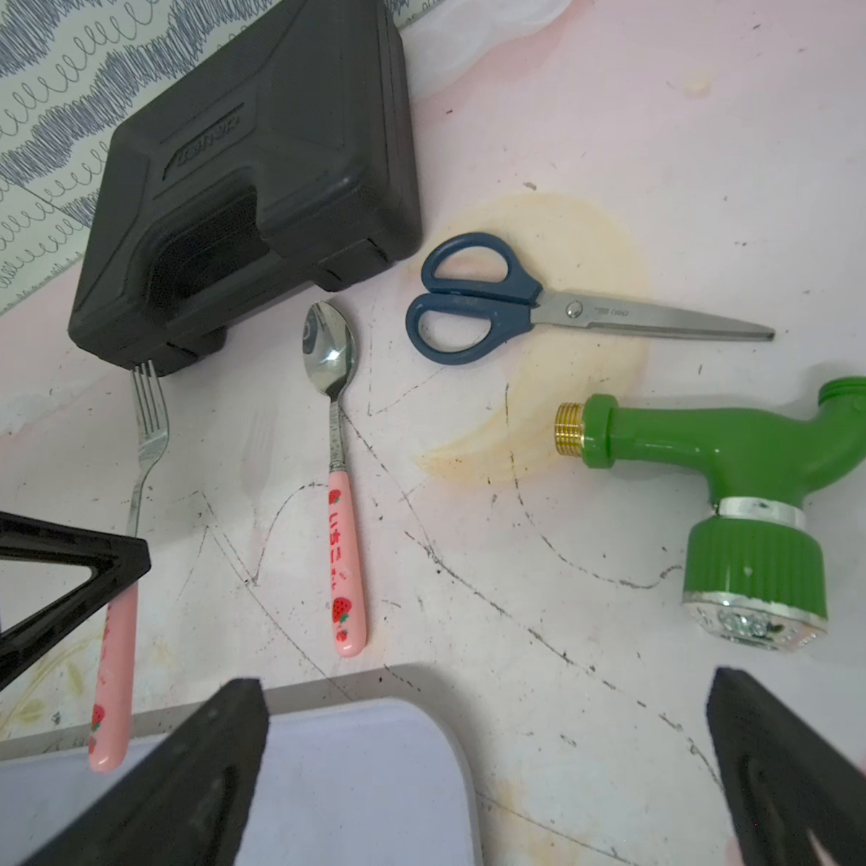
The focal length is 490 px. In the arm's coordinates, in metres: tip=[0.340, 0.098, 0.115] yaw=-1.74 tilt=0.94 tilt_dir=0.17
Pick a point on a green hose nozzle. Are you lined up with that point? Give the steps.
Green hose nozzle: at (748, 479)
Going straight down, the gripper lands at: (595, 678)
Gap right in the image ≈ 0.059 m
Gap up in the image ≈ 0.056 m
Image right, in the arm's axes = (cos(yaw), sin(yaw)) = (cos(-1.74), sin(-1.74)) = (-0.168, -0.986)
Image up, in the arm's axes = (-sin(yaw), cos(yaw)) = (0.986, -0.168)
Move = gap right × image right + gap up × image up = 0.059 × (-0.168, -0.986) + 0.056 × (0.986, -0.168) = (0.045, -0.068) m
New position = tip + move = (0.340, 0.098) + (0.045, -0.068) = (0.385, 0.030) m
Distance to move = √(0.045² + (-0.068)²) = 0.082 m
Lined up (within 0.02 m)? 0.082 ≥ 0.02, so no
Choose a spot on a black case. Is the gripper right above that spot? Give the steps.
Black case: at (245, 172)
Going straight down, the gripper lands at: (595, 678)
Gap right in the image ≈ -0.159 m
Gap up in the image ≈ 0.235 m
Image right, in the arm's axes = (cos(yaw), sin(yaw)) = (cos(-1.74), sin(-1.74)) = (-0.168, -0.986)
Image up, in the arm's axes = (-sin(yaw), cos(yaw)) = (0.986, -0.168)
Move = gap right × image right + gap up × image up = -0.159 × (-0.168, -0.986) + 0.235 × (0.986, -0.168) = (0.258, 0.117) m
New position = tip + move = (0.340, 0.098) + (0.258, 0.117) = (0.598, 0.215) m
Distance to move = √(0.258² + 0.117²) = 0.283 m
Lined up (within 0.02 m)? 0.283 ≥ 0.02, so no
